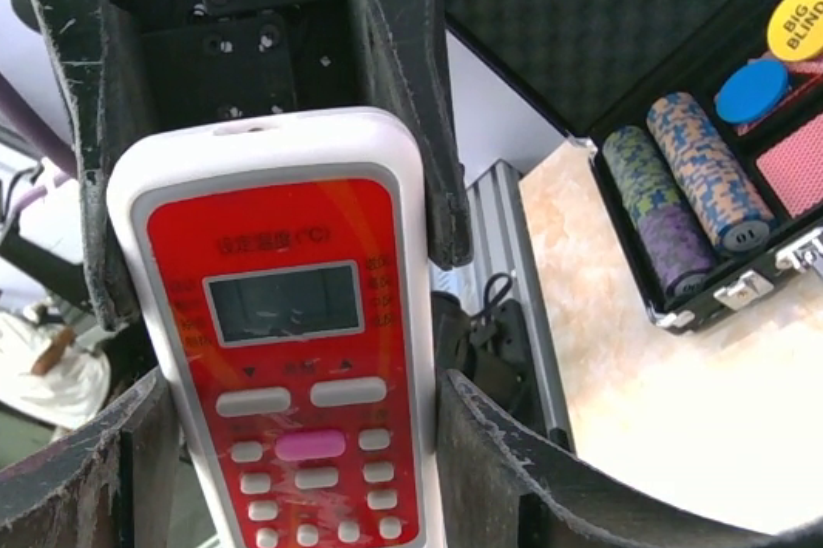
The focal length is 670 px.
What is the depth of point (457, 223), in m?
0.116
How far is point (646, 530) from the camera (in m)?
0.065
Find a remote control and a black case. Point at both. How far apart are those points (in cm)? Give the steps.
Remote control: at (267, 207), depth ≈ 11.1 cm
Black case: at (613, 5), depth ≈ 55.0 cm
Offset across the image ≈ 33.1 cm
Depth offset = 55.0 - 11.1 = 43.9 cm
Straight-line distance = sqrt(offset across the image^2 + depth offset^2) = sqrt(33.1^2 + 43.9^2) = 55.0 cm
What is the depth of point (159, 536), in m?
0.115
